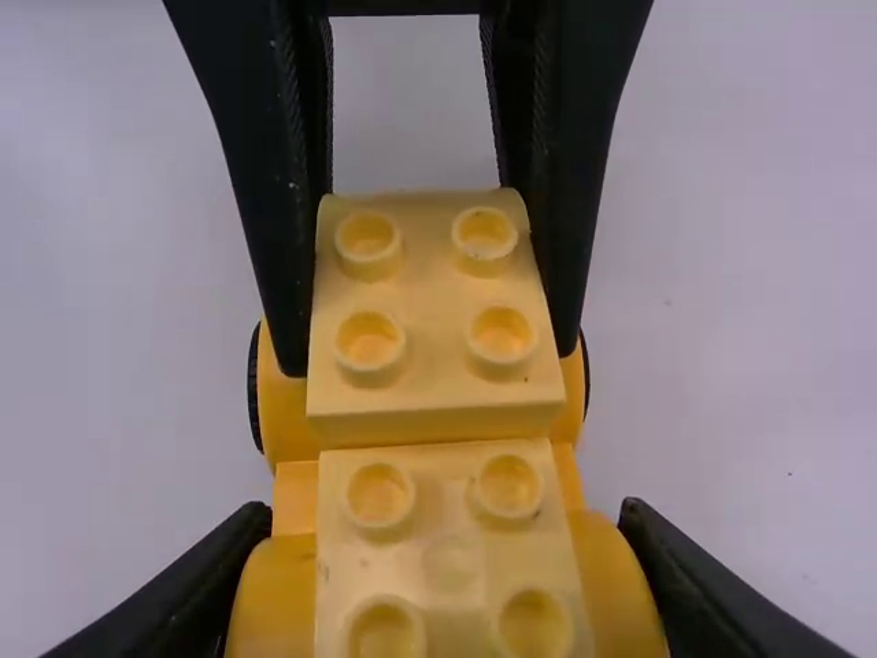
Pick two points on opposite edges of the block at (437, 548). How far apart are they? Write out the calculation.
Physical size ≈ 3.1 cm
Edge pixels: (317, 548), (573, 548)
Apparent size = 573 − 317 = 256 px
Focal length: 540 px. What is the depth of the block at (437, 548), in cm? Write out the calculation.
Depth = focal length × physical size / apparent size = 540 × 3.1 / 256 = 6.5 cm
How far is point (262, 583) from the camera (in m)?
0.069
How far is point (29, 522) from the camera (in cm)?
10.3
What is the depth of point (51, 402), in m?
0.118
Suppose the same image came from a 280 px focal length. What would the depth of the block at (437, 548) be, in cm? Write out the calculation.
Depth = focal length × physical size / apparent size = 280 × 3.1 / 256 = 3.4 cm
